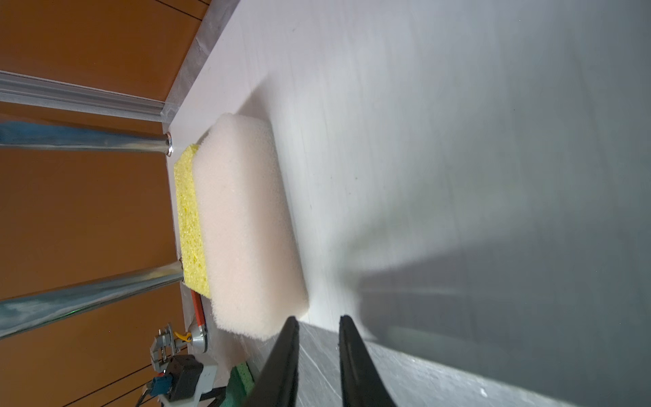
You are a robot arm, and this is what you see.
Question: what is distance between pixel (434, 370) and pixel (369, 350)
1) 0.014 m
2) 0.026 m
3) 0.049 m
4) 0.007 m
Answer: 3) 0.049 m

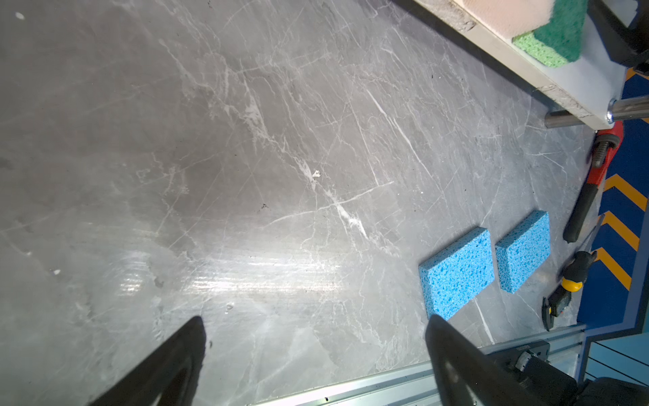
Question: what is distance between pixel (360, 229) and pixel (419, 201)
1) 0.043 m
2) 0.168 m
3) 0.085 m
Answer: 3) 0.085 m

